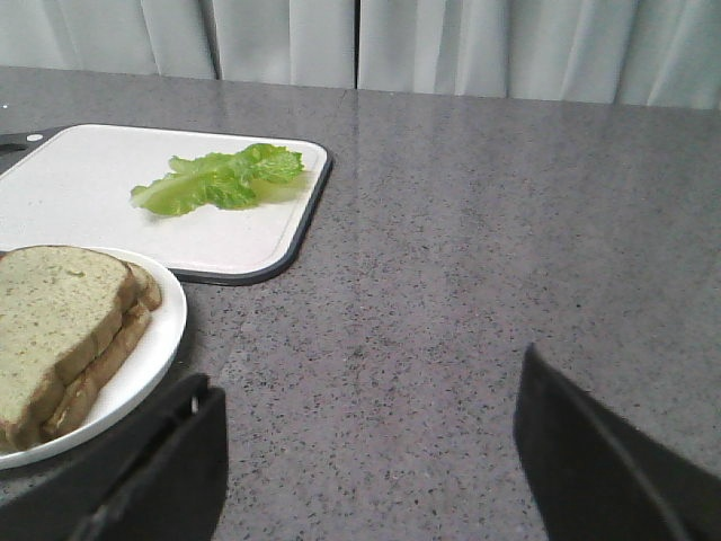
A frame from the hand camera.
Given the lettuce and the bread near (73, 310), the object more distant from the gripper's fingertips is the lettuce.
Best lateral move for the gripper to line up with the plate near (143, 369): left.
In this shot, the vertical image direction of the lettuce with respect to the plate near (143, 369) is up.
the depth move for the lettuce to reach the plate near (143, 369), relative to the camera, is closer
